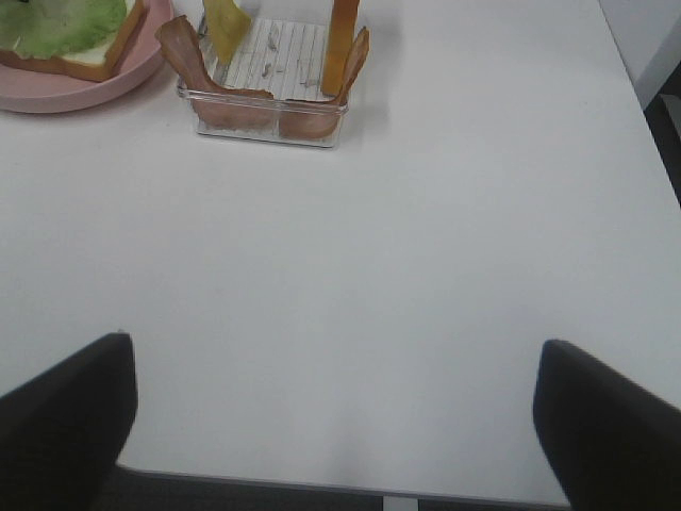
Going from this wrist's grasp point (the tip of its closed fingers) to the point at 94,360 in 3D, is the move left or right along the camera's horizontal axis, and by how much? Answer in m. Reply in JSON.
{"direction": "left", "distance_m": 0.046}

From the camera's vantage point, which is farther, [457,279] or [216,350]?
[457,279]

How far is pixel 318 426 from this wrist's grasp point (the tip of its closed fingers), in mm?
211

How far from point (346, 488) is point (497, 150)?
0.297 meters

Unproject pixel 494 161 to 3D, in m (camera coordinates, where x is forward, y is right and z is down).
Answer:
(0.451, 0.130, -0.063)

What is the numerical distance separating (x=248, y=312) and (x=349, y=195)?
0.125 m

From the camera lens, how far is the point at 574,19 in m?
0.580

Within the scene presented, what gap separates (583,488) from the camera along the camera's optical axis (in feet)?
0.336

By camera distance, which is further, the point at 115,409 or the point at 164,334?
the point at 164,334

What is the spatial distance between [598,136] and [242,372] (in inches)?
14.52

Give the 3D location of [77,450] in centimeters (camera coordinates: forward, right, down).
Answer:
(9.4, -4.6, 3.7)

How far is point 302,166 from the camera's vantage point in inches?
16.94

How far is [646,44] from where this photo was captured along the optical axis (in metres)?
0.511

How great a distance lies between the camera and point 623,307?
14.95 inches

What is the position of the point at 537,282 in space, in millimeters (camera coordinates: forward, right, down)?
(386, 142, 34)

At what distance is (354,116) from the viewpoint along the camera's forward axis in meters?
0.468

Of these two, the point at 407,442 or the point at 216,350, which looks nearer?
the point at 407,442

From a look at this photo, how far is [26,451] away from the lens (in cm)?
7.8

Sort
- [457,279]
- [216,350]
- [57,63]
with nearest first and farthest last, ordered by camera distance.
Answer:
1. [216,350]
2. [457,279]
3. [57,63]

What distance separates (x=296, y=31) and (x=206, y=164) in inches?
7.43

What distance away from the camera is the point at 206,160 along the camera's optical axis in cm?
42.5

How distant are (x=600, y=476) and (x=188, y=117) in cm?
42.0

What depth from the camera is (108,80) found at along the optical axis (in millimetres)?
464

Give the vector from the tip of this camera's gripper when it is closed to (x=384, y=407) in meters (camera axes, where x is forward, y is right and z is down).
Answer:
(0.204, 0.027, 0.073)

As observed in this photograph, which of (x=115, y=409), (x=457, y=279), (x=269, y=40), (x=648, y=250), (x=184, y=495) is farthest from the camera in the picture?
(x=269, y=40)

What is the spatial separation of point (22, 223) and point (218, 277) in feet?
0.477

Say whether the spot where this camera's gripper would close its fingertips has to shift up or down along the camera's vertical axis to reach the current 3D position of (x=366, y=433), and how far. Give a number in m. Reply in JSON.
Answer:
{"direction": "down", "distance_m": 0.085}
